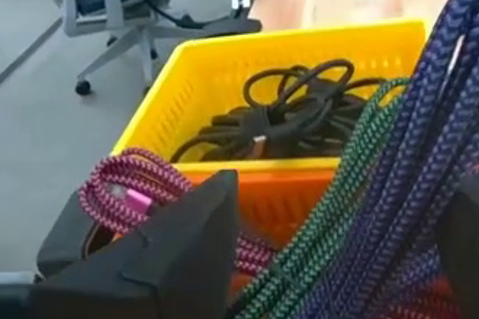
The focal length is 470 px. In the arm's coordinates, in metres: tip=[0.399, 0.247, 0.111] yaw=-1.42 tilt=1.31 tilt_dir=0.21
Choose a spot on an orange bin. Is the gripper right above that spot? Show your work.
Orange bin: at (312, 192)
Where the gripper would land: below the picture
Gap right in the picture ~ -0.015 m
Gap up in the picture ~ 0.051 m
Picture right, in the arm's axes = (cos(yaw), sin(yaw)) = (cos(-1.42), sin(-1.42)) = (0.150, -0.989)
Picture up, in the arm's axes = (-sin(yaw), cos(yaw)) = (0.989, 0.150)
Move = gap right * picture right + gap up * picture up = -0.015 * (0.150, -0.989) + 0.051 * (0.989, 0.150) = (0.048, 0.022) m
New position = tip + move = (0.399, 0.247) + (0.048, 0.022) = (0.447, 0.269) m
Length of the move = sqrt(0.048**2 + 0.022**2) = 0.053 m
Lined up (within 0.02 m)? 0.053 >= 0.02, so no
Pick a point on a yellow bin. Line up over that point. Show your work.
Yellow bin: at (198, 61)
Where the gripper would land: below the picture
Gap right in the picture ~ -0.083 m
Gap up in the picture ~ 0.174 m
Picture right, in the arm's axes = (cos(yaw), sin(yaw)) = (cos(-1.42), sin(-1.42)) = (0.150, -0.989)
Picture up, in the arm's axes = (-sin(yaw), cos(yaw)) = (0.989, 0.150)
Move = gap right * picture right + gap up * picture up = -0.083 * (0.150, -0.989) + 0.174 * (0.989, 0.150) = (0.160, 0.108) m
New position = tip + move = (0.399, 0.247) + (0.160, 0.108) = (0.559, 0.355) m
Length of the move = sqrt(0.160**2 + 0.108**2) = 0.193 m
Lined up already (within 0.02 m)? 0.193 >= 0.02, so no
